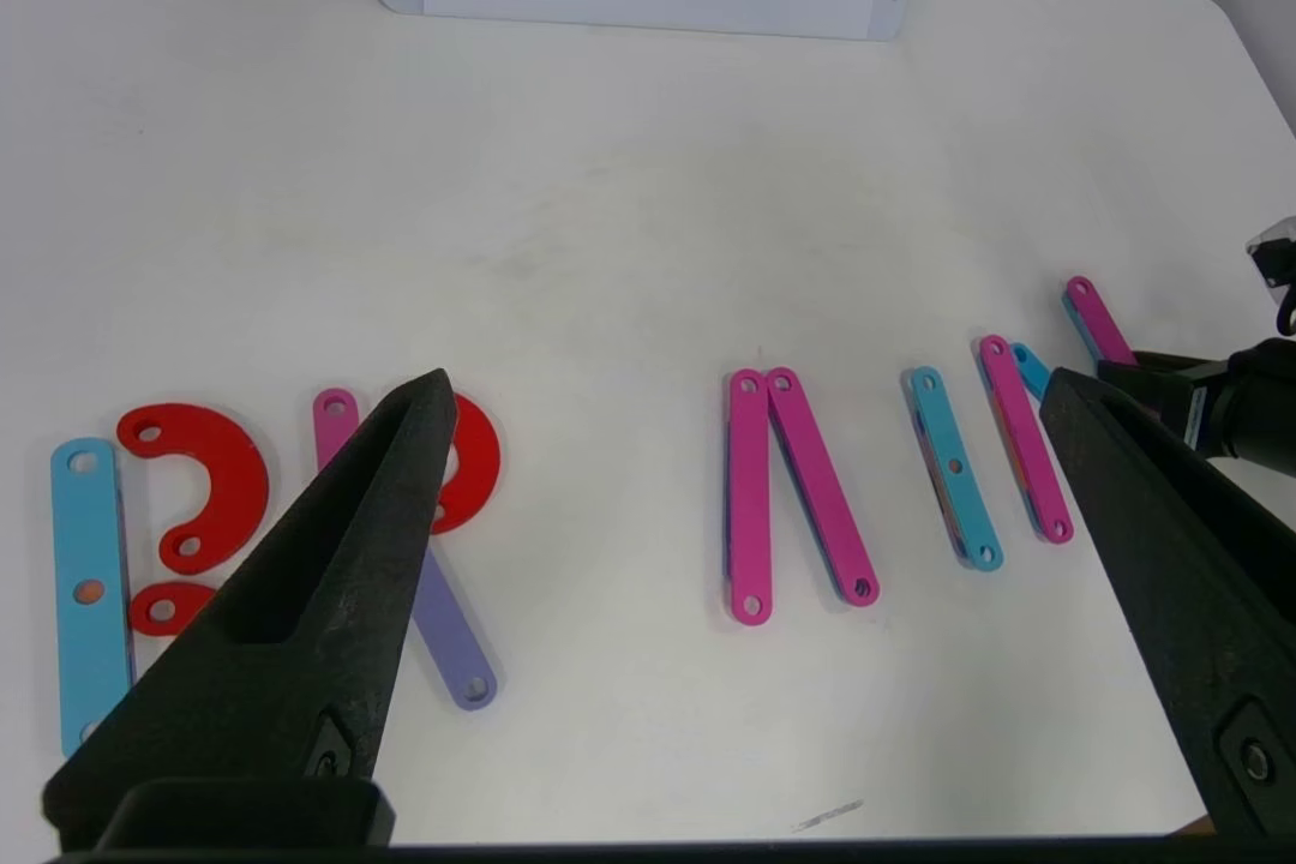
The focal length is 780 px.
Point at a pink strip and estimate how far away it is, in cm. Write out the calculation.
Position in the image: (1009, 397)
Endpoints: (987, 336), (1060, 543)
Apparent size = sqrt((1060 - 987)^2 + (543 - 336)^2) = 219 px
Physical size: about 12.9 cm
Depth = focal length * physical size / apparent size = 780 * 12.9 / 219 = 45.9 cm
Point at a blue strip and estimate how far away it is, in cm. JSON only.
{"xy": [87, 505], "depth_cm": 28.8}
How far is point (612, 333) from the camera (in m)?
0.398
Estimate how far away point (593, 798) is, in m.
0.321
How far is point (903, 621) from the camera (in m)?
0.395
